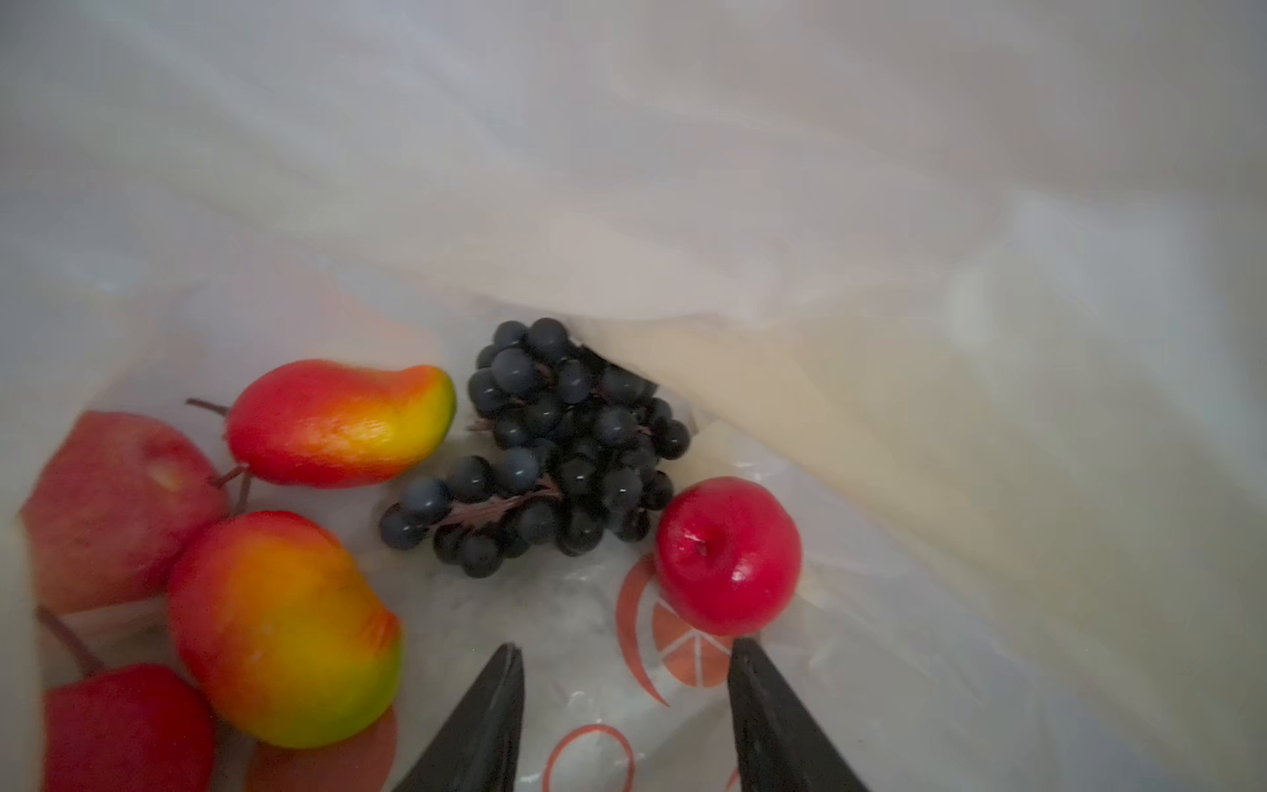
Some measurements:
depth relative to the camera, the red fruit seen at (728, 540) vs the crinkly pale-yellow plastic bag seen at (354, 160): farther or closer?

Closer

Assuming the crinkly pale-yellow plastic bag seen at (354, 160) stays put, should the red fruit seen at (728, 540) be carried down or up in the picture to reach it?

Up

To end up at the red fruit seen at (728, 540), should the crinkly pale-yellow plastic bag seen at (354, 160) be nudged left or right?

Right

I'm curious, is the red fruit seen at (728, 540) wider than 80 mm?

Nope

